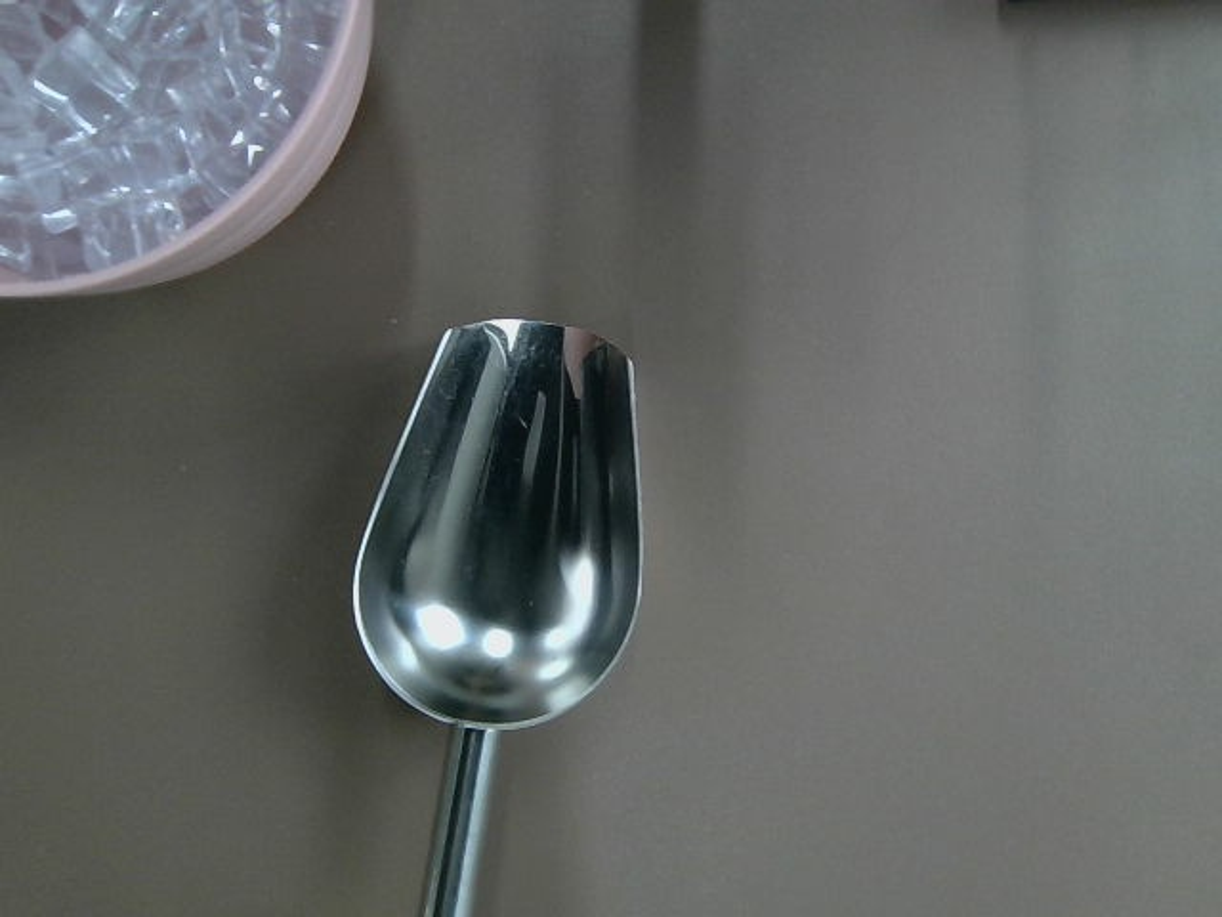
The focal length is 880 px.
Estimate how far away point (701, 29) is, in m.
0.346
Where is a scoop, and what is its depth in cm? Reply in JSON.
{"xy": [499, 564], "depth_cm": 31.5}
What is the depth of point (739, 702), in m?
0.343
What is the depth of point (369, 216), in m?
0.345
